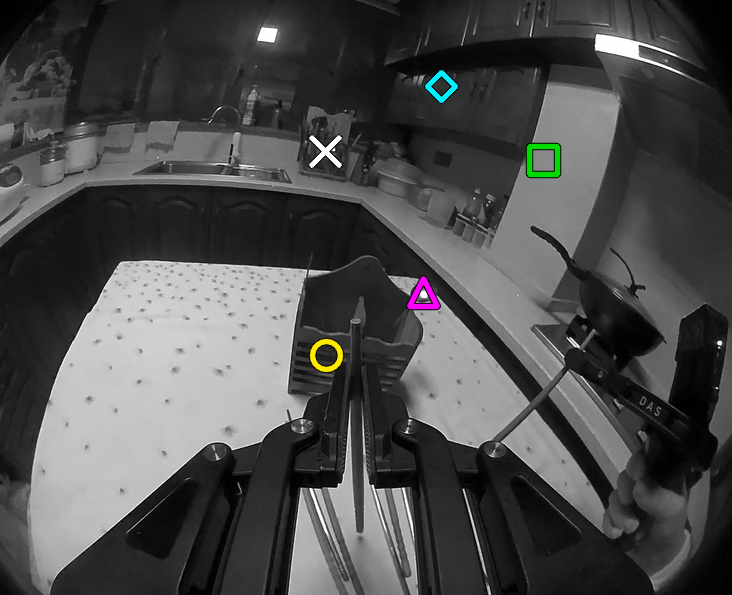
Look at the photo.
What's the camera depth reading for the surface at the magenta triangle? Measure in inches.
13.6 inches.
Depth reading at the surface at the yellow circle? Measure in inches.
12.8 inches.
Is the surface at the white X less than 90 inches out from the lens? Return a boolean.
True
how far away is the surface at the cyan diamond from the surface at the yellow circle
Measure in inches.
58.9 inches.
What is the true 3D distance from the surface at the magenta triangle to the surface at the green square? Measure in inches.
32.5 inches.
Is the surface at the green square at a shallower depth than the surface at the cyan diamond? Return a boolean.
True
